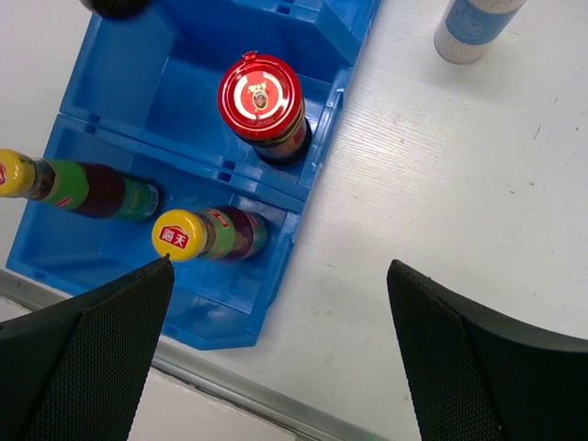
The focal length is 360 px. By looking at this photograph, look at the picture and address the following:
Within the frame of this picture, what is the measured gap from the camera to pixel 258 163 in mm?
415

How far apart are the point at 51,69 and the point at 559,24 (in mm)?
598

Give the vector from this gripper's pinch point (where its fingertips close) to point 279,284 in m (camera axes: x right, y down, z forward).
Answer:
(-0.009, 0.045, 0.230)

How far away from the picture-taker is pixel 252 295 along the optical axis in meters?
0.413

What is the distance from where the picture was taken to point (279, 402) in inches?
16.08

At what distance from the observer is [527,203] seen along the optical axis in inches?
14.99

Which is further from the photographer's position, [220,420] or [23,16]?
[23,16]

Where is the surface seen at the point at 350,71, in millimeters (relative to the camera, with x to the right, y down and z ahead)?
(55, -152, 351)

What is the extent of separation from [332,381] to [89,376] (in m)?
0.354

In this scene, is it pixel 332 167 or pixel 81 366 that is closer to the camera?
pixel 81 366

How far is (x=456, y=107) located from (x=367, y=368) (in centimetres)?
30.4

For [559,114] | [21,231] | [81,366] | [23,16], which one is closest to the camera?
[81,366]

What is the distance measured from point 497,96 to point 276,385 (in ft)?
1.328

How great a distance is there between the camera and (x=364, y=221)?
1.319ft

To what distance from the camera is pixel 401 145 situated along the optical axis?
399 mm

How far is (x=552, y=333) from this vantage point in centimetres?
7.9

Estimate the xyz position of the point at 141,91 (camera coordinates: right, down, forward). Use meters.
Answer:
(-0.175, -0.154, 0.408)

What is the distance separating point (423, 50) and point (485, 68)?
2.77 inches

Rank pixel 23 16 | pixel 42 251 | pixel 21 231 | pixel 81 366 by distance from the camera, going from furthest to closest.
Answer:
pixel 23 16 → pixel 42 251 → pixel 21 231 → pixel 81 366

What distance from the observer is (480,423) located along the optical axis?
0.077 m

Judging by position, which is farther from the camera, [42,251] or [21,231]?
[42,251]

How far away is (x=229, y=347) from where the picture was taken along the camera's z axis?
1.084 feet

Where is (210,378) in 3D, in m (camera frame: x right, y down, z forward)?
(-0.098, 0.178, 0.419)

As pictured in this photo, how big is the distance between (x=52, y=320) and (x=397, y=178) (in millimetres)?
367

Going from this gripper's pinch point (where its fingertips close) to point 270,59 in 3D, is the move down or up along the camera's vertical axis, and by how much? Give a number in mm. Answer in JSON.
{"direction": "up", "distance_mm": 146}

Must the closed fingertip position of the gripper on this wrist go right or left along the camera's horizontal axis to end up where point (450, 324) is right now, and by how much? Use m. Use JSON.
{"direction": "right", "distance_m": 0.045}

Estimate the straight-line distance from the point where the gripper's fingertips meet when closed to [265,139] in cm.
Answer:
15.9
